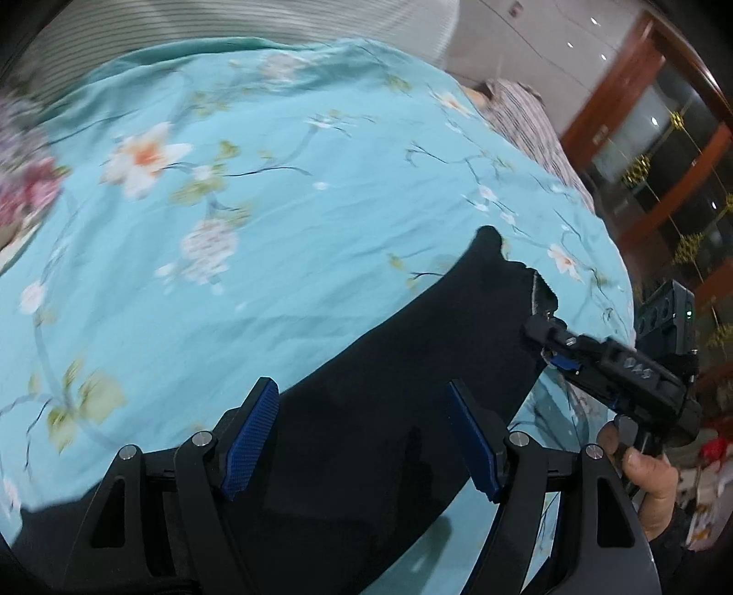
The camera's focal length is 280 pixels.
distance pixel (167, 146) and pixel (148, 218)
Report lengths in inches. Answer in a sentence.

It comes to 4 inches.

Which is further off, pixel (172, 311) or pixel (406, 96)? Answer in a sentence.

The farther one is pixel (406, 96).

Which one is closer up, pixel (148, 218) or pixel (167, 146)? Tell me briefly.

Pixel (148, 218), I think.

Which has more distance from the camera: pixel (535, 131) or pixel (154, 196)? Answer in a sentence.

I'd go with pixel (535, 131).

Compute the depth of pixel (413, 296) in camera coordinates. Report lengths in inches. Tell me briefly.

8 inches, roughly.

